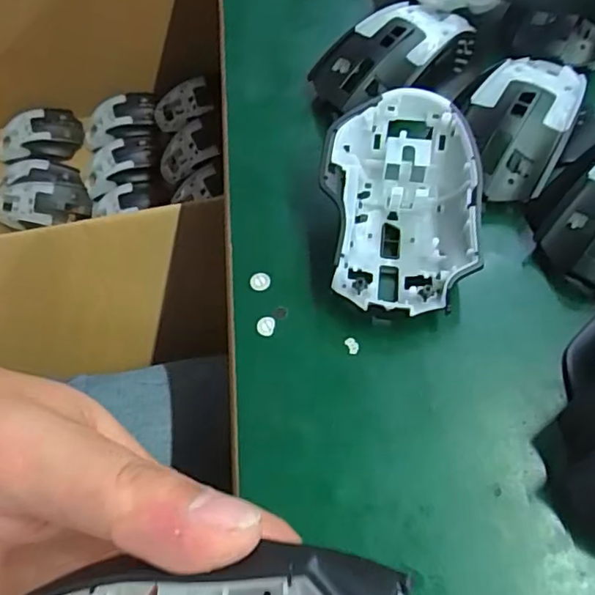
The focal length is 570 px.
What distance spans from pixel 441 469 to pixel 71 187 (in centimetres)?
60.2

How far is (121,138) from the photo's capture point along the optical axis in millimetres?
737

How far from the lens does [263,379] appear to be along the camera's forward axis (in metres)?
0.273

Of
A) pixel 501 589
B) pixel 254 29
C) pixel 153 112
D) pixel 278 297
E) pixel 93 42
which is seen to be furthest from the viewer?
pixel 153 112

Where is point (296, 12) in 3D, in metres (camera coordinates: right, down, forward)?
(-0.001, -0.197, 0.393)

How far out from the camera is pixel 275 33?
390 millimetres

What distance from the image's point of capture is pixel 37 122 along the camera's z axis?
0.754 m

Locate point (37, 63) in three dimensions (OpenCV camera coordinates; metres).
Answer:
(-0.324, -0.292, 0.707)

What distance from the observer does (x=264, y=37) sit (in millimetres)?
391

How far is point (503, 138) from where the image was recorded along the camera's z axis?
0.964 ft

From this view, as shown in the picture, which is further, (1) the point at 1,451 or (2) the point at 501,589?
(2) the point at 501,589

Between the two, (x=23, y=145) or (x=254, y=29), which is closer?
(x=254, y=29)

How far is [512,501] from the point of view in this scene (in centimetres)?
24.0

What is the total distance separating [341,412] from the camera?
26.3 centimetres

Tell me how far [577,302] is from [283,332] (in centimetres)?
14.5

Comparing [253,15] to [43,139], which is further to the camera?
[43,139]

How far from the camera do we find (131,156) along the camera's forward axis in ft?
2.371

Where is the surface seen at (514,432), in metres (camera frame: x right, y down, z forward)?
(0.097, 0.060, 0.253)

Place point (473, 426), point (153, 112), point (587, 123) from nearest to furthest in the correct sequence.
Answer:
point (473, 426), point (587, 123), point (153, 112)

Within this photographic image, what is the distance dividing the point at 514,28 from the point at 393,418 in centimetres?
25.4

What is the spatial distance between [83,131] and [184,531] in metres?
0.756
